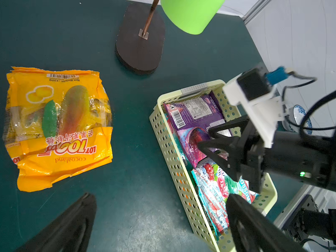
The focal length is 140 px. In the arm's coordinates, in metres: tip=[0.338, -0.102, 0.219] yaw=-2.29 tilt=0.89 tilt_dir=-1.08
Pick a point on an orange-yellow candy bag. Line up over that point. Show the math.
Orange-yellow candy bag: at (58, 126)
Spot straight below the gripper: (119, 185)
Offset right in the picture ≈ -0.108 m
Offset up in the picture ≈ 0.085 m
Picture right, in the arm's axes = (cos(yaw), sin(yaw)) = (cos(-2.29), sin(-2.29)) = (-0.659, -0.752)
Picture up, in the arm's axes = (-sin(yaw), cos(yaw)) = (0.752, -0.659)
Move = offset right * picture right + offset up * picture up = -0.108 * (-0.659, -0.752) + 0.085 * (0.752, -0.659) = (0.135, 0.025) m
Target = tip + move = (0.338, -0.102) + (0.135, 0.025) = (0.473, -0.077) m
Distance to move = sqrt(0.135^2 + 0.025^2) = 0.137 m
Lined up before the move (within 0.02 m)? 0.137 >= 0.02, so no
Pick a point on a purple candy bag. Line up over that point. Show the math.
Purple candy bag: at (193, 114)
Spot straight below the gripper: (119, 185)
Offset right in the picture ≈ 0.134 m
Offset up in the picture ≈ 0.134 m
Picture right, in the arm's axes = (cos(yaw), sin(yaw)) = (cos(-2.29), sin(-2.29)) = (-0.659, -0.752)
Picture up, in the arm's axes = (-sin(yaw), cos(yaw)) = (0.752, -0.659)
Move = offset right * picture right + offset up * picture up = 0.134 * (-0.659, -0.752) + 0.134 * (0.752, -0.659) = (0.012, -0.189) m
Target = tip + move = (0.338, -0.102) + (0.012, -0.189) = (0.350, -0.291) m
Distance to move = sqrt(0.012^2 + (-0.189)^2) = 0.189 m
Lined up before the move (within 0.02 m)? 0.189 >= 0.02, so no
